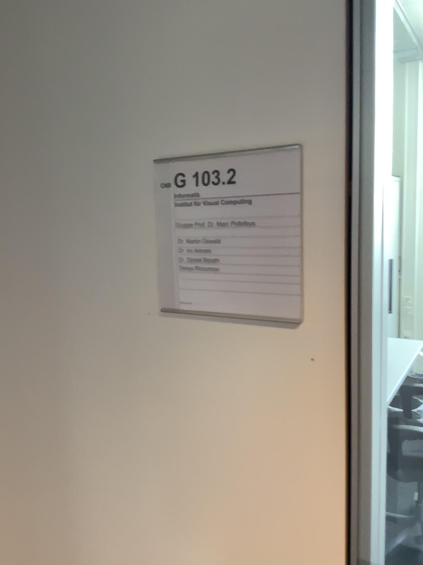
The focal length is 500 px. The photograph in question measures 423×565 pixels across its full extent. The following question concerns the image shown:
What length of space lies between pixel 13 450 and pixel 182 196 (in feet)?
2.03

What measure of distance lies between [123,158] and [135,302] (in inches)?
8.3

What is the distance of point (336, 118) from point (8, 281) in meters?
0.63

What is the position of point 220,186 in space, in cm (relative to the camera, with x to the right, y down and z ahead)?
(1, -12, 65)

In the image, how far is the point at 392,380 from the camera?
205 cm

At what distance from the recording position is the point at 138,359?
30.0 inches

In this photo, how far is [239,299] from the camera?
66 cm

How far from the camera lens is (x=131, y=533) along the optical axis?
0.82 m

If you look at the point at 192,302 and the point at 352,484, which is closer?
the point at 352,484

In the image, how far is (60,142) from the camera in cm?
78

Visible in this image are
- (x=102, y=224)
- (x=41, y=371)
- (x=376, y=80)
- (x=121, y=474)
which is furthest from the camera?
(x=41, y=371)

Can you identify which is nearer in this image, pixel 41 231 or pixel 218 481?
pixel 218 481

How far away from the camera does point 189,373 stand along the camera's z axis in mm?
716

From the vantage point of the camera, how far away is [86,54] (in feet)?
2.40

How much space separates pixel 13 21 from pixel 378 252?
0.68 metres

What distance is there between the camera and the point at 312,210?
592 millimetres

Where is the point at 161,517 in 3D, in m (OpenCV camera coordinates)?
(-0.08, 0.36, 0.78)

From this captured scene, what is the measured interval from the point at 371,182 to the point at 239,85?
20cm

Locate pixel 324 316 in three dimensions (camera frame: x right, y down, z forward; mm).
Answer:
(137, 41, 608)

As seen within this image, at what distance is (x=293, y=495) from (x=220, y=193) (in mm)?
406

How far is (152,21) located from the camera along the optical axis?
67cm

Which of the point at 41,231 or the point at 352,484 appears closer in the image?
the point at 352,484

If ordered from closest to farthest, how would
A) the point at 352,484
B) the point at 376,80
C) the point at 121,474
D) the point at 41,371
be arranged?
1. the point at 376,80
2. the point at 352,484
3. the point at 121,474
4. the point at 41,371
